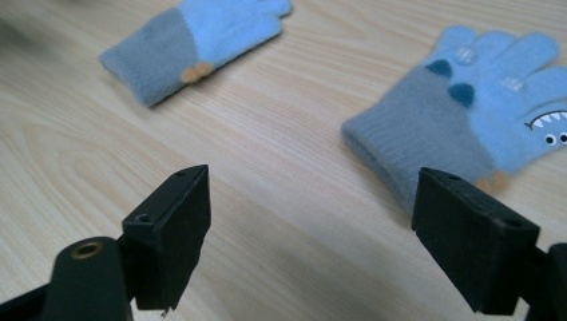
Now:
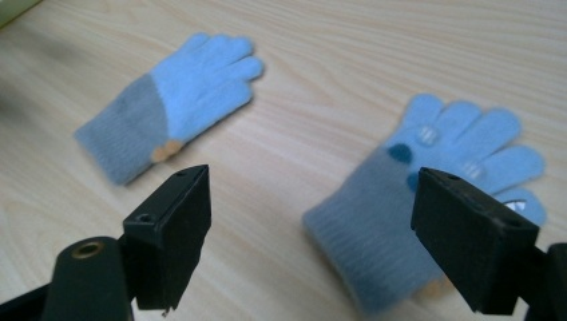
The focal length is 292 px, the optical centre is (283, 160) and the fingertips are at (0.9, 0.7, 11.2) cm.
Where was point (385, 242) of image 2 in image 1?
[431, 142]
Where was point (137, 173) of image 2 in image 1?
[165, 94]
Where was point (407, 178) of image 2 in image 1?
[448, 89]
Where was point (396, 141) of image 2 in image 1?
[433, 59]
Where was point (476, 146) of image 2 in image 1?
[515, 65]
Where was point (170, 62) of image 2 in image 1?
out of view
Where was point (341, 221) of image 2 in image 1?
[385, 124]
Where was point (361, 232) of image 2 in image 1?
[406, 133]
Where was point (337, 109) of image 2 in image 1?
[369, 41]
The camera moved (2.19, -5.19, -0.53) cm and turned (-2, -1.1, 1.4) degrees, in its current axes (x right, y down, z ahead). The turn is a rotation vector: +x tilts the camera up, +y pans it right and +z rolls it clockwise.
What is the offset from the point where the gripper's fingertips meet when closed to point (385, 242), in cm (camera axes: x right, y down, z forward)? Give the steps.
Same point in image 1: (431, 142)
Lens distortion: small
Corrected for the turn = (431, 142) rotated by (2, 1.1, -1.4) degrees = (438, 128)
Parallax in y = 128 - 242 = -114 px
Pixels from centre = 128 - 160 = -32 px
Depth = (focal length * move down - pixels from centre * move ahead) / parallax = (292 * (-5.19) - (-32) * (-0.53)) / (-114) = (-1515.48 - 16.96) / (-114) = -1532.44 / (-114) = 13.4 cm
Right of the camera = (x - centre x) * depth / focal length = (385 - 283) * 13.4 / 292 = 4.7 cm
Down from the camera = (y - centre y) * depth / focal length = (242 - 160) * 13.4 / 292 = 3.8 cm
From the fingertips = (right, down, depth) - fingertips = (4.7, 3.8, 13.4) - (0.9, 0.7, 11.2) = (3.8, 3.1, 2.2) cm
Is that point where the fingertips would close? no
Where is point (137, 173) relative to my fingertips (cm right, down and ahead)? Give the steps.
Same point in image 1: (165, 94)
Lens distortion: small
Corrected for the turn = (165, 94) rotated by (2, 1.1, -1.4) degrees = (169, 87)
Parallax in y = 87 - 173 = -86 px
Pixels from centre = 87 - 160 = -73 px
Depth = (focal length * move down - pixels from centre * move ahead) / parallax = (292 * (-5.19) - (-73) * (-0.53)) / (-86) = (-1515.48 - 38.69) / (-86) = -1554.17 / (-86) = 18.1 cm
Right of the camera = (x - centre x) * depth / focal length = (137 - 283) * 18.1 / 292 = -9.1 cm
Down from the camera = (y - centre y) * depth / focal length = (173 - 160) * 18.1 / 292 = 0.8 cm
From the fingertips = (right, down, depth) - fingertips = (-9.1, 0.8, 18.1) - (0.9, 0.7, 11.2) = (-10.0, 0.1, 6.9) cm
Is that point where the fingertips would close? no
